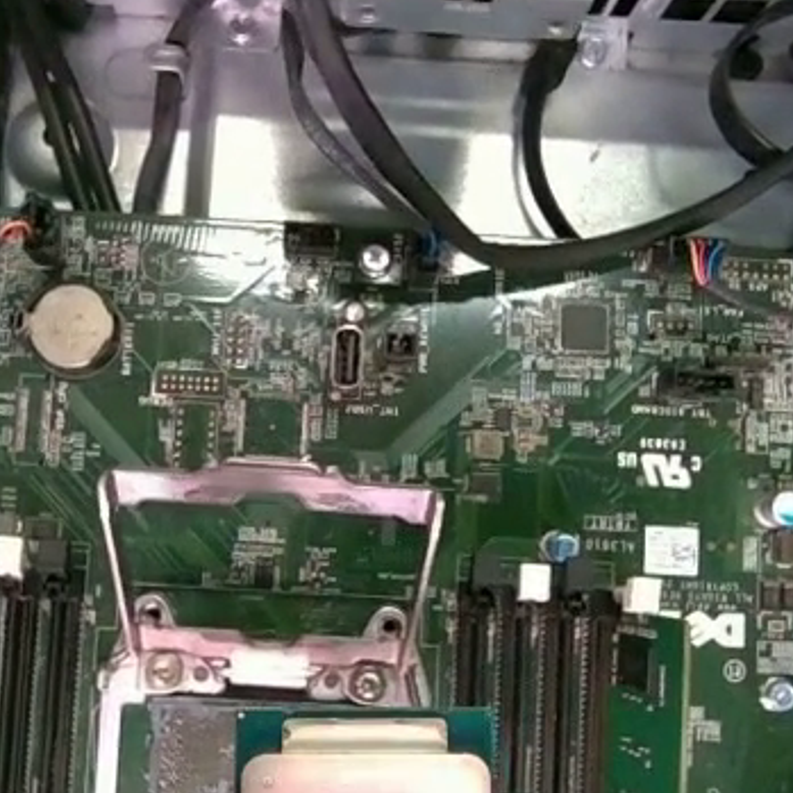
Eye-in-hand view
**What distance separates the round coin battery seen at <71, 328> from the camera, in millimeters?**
Estimated at 211 millimeters.

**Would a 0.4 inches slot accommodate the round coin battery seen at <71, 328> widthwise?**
no

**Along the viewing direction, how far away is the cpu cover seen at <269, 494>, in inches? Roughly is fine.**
Roughly 8 inches.

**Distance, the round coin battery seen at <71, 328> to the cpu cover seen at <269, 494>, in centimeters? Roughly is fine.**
My estimate is 6 centimeters.

